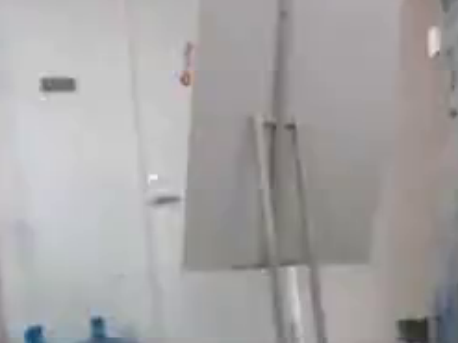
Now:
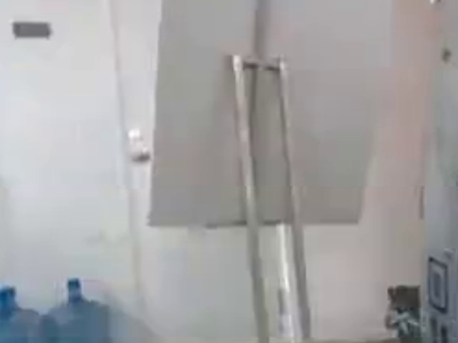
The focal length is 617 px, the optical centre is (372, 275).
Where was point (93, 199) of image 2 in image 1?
[115, 241]
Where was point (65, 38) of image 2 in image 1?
[89, 92]
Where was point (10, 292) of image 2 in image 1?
[38, 330]
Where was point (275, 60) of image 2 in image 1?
[291, 118]
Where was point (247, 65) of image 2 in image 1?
[267, 125]
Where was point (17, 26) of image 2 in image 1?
[45, 82]
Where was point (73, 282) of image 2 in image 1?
[96, 320]
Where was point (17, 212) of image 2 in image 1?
[44, 255]
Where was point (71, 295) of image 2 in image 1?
[95, 333]
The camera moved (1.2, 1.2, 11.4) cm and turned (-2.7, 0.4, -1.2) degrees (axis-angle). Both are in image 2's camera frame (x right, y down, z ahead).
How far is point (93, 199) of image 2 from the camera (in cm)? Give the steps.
In image 1: (115, 241)
Lens distortion: small
With the camera's turn undone = (115, 241) rotated by (2.7, -0.4, 1.2) degrees = (110, 206)
Shift in x = 110 − 93 = 17 px
Pixels from centre = 110 − 372 = -262 px
Depth = (focal length × move right − pixels from centre × move ahead) / shift = (617 × 1.2 − (-262) × 11.4) / 17 = (740.4 − (-2986.8)) / 17 = 3727.2 / 17 = 219.2 cm
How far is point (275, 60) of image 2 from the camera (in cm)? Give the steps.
In image 1: (291, 118)
Lens distortion: small
With the camera's turn undone = (291, 118) rotated by (2.7, -0.4, 1.2) degrees = (289, 85)
Shift in y = 85 − 60 = 25 px
Pixels from centre = 85 − 275 = -190 px
Depth = (focal length × move down − pixels from centre × move ahead) / shift = (617 × 1.2 − (-190) × 11.4) / 25 = (740.4 − (-2166)) / 25 = 2906.4 / 25 = 116.3 cm
